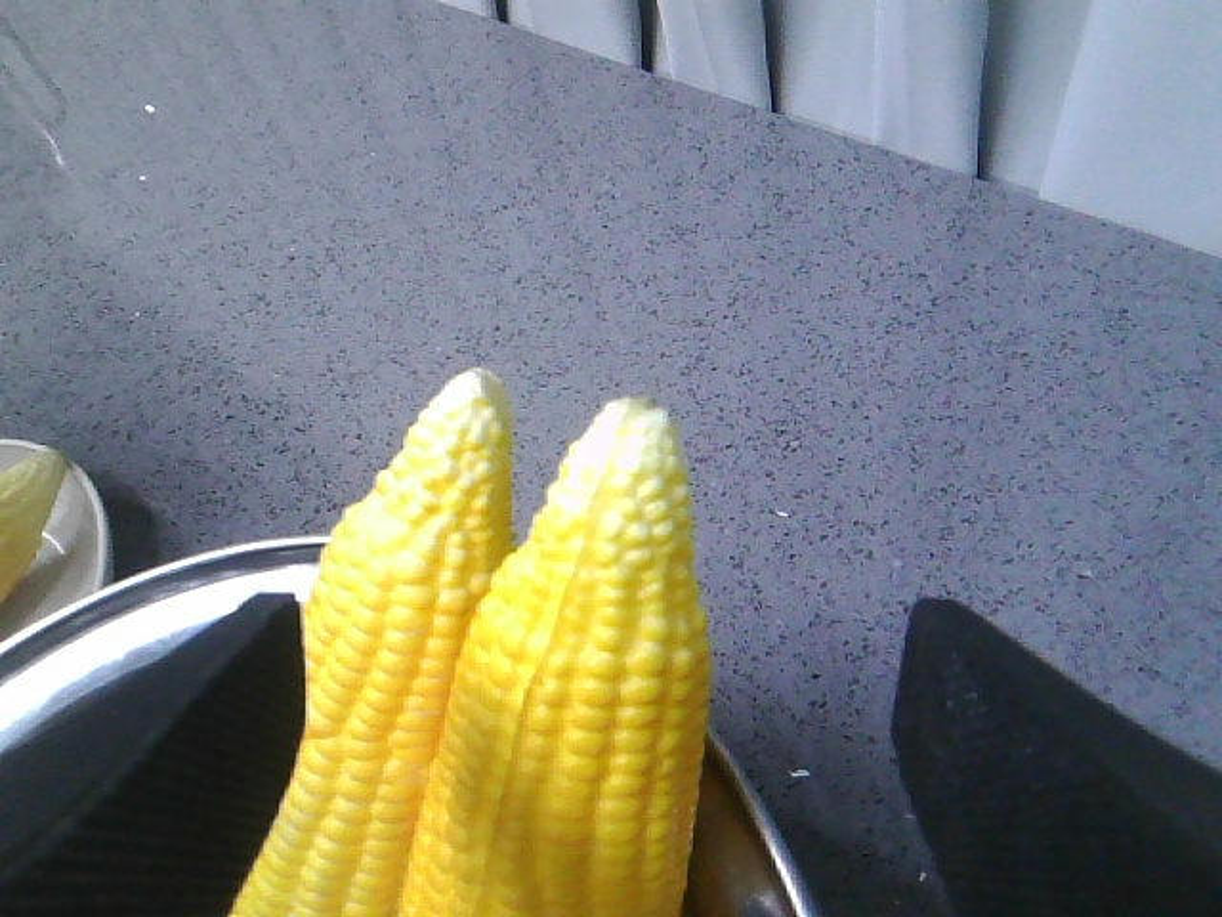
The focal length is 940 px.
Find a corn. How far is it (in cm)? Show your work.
Position in the image: (558, 810)
Edge pixels: (462, 649), (709, 685)
Size in the image = √((709 − 462)² + (685 − 649)²) = 250 px
True size ≈ 4.0 cm
Distance from the camera = focal length × true size ÷ size in the image = 940 × 4.0 ÷ 250 = 15.0 cm
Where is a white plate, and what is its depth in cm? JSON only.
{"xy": [69, 568], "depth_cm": 39.8}
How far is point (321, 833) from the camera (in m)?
0.177
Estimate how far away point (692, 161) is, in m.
0.495
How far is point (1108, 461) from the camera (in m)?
0.344
